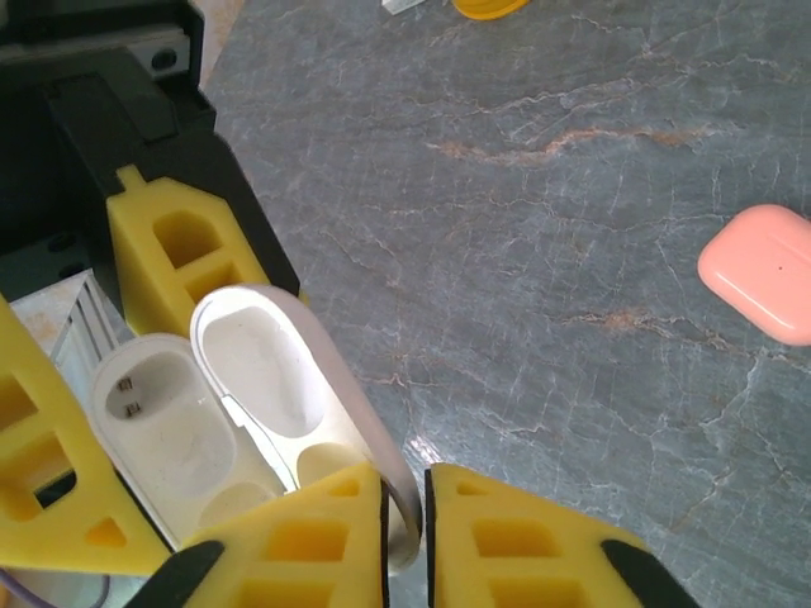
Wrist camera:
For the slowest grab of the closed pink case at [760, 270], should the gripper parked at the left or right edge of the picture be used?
left
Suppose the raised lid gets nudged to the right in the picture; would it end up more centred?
yes
